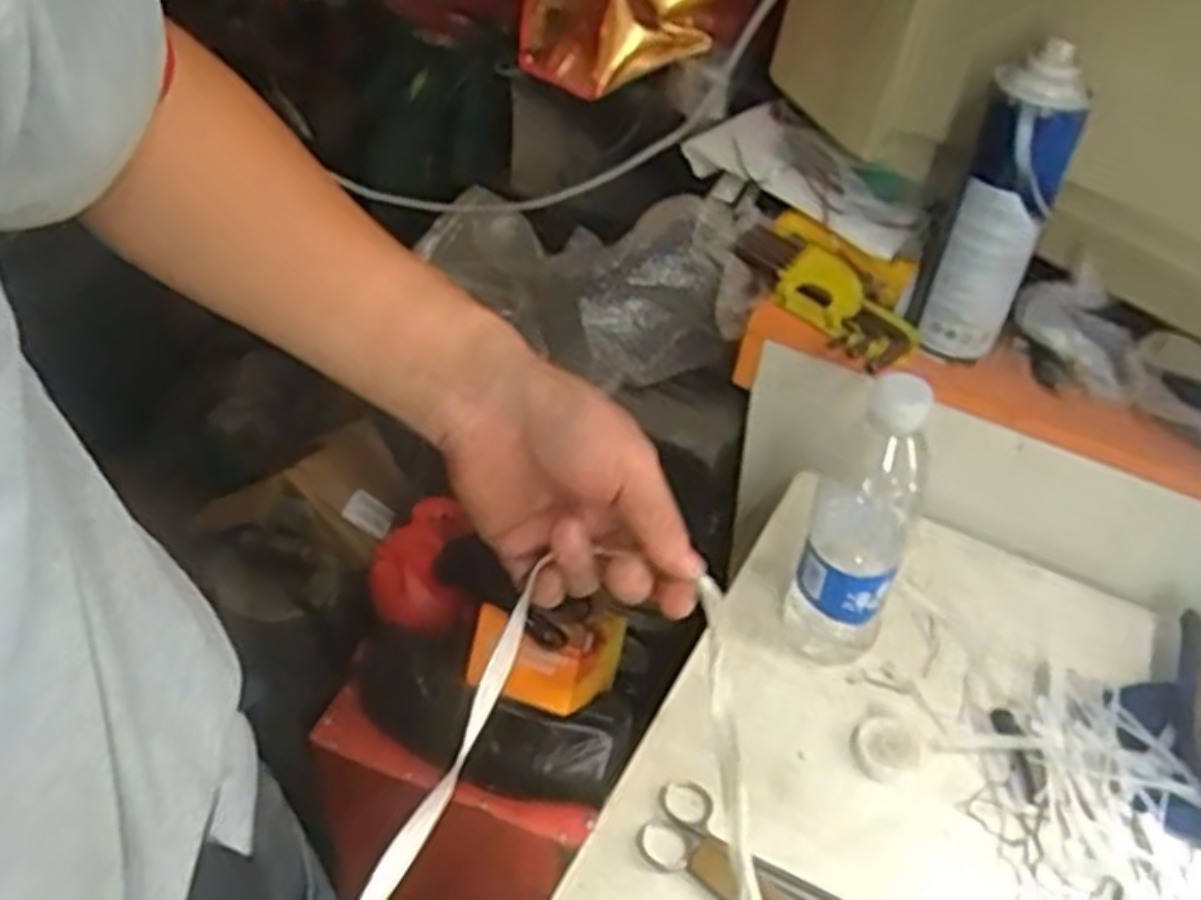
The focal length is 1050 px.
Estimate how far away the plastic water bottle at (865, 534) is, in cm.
63.8
